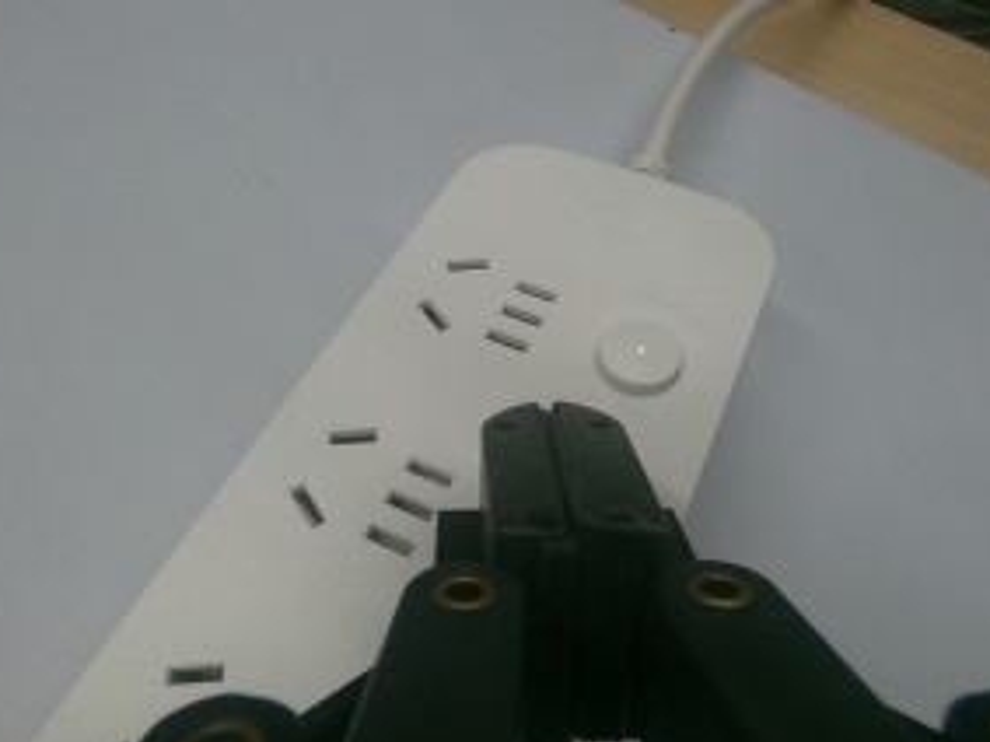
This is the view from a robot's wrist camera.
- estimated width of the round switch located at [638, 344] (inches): 0.5
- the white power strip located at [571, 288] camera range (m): 0.140
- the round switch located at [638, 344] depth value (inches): 5.2
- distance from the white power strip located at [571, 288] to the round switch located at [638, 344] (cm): 1.7
